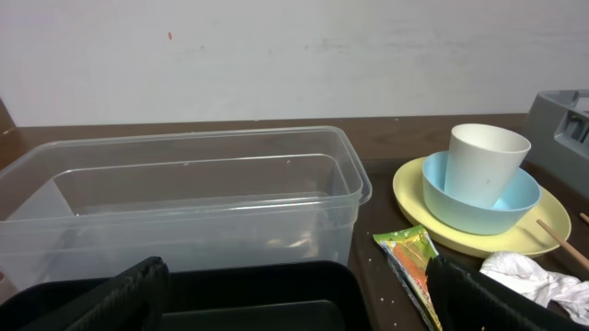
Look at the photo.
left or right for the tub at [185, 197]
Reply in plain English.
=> Relative to the end effector, the tub at [185, 197] falls on the left.
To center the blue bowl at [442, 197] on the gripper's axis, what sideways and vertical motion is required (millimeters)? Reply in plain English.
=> Aligning the claw with the blue bowl at [442, 197] in the gripper's frame takes 155 mm right and 97 mm down.
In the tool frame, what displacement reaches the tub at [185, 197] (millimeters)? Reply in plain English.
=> In the end effector's own frame, reaching the tub at [185, 197] takes a move of 137 mm left, 124 mm down and 243 mm forward.
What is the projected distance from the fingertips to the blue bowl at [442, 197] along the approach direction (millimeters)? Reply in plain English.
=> Along where the gripper points, the separation between its tips and the blue bowl at [442, 197] is 200 mm.
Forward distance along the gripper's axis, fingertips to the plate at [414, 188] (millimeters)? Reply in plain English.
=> The fingertips would draw level with the plate at [414, 188] after a forward move of 270 mm.
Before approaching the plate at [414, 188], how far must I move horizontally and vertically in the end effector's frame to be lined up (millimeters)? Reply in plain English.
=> To center the plate at [414, 188] on the tool axis, the gripper moves 155 mm right and 127 mm down.
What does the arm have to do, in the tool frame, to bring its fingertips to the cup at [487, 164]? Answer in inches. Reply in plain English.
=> The fingertips will meet the cup at [487, 164] after a gripper-frame move of 7.7 in right, 2.4 in down and 8.1 in forward.
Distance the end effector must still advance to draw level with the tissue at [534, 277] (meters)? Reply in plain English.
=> The fingertips would draw level with the tissue at [534, 277] after a forward move of 0.116 m.
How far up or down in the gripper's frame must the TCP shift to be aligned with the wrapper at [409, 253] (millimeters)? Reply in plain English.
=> For the arm to point straight at the wrapper at [409, 253], its up/down shift in the end effector's frame is 135 mm down.
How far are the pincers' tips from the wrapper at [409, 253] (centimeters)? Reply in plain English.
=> The straight-line distance between the gripper tips and the wrapper at [409, 253] is 23.5 cm.
